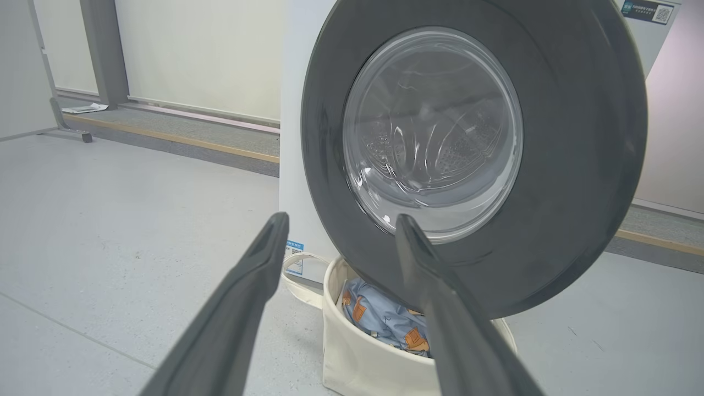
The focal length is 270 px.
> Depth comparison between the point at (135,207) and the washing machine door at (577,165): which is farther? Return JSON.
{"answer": "point at (135,207)"}
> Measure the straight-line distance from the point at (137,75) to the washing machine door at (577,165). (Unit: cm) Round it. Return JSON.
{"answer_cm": 218}
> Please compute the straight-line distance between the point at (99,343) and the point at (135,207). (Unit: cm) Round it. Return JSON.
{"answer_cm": 61}
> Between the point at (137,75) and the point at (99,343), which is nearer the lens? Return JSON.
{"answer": "point at (99,343)"}
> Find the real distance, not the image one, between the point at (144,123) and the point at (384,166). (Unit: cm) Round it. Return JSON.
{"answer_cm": 160}
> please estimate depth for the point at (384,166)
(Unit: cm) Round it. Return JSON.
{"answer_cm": 58}
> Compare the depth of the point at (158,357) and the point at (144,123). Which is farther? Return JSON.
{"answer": "point at (144,123)"}
